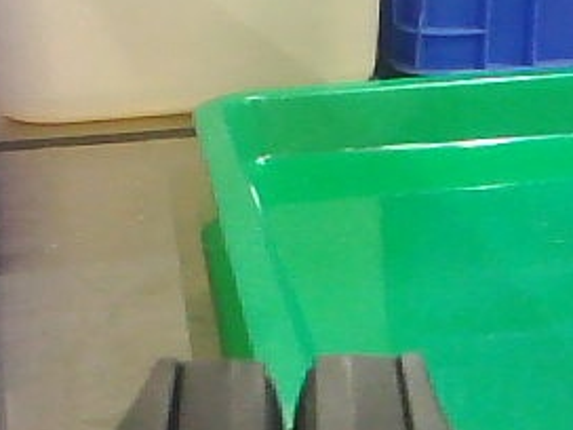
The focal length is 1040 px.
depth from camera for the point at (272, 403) The point at (272, 403) has a depth from the camera of 10.0 cm.
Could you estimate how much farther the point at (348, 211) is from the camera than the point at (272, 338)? From the viewpoint, the point at (348, 211) is farther than the point at (272, 338) by approximately 15.8 cm.
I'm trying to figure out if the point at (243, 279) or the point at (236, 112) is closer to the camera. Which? Comparing how far the point at (243, 279) and the point at (236, 112) are from the camera, the nearer is the point at (243, 279).
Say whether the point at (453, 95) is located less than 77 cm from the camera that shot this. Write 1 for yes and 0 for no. 1
